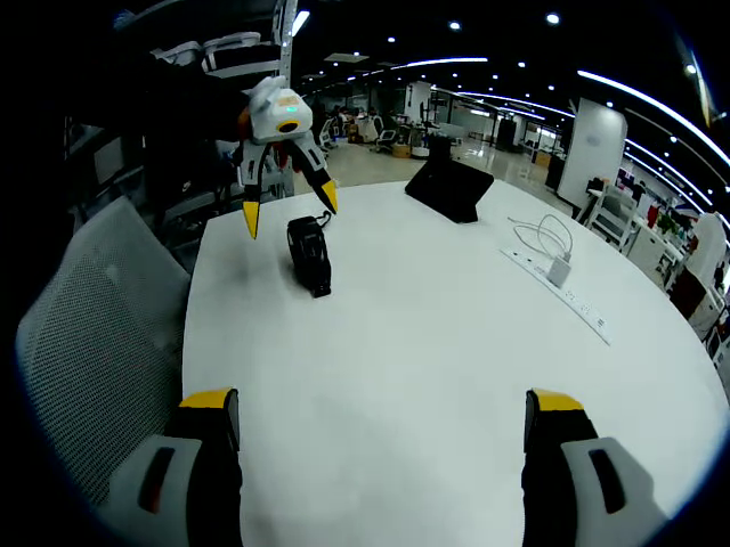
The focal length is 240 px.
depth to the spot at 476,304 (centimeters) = 33
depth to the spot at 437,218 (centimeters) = 55
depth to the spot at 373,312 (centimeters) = 31
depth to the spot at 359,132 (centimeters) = 495
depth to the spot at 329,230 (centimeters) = 47
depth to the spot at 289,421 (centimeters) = 19
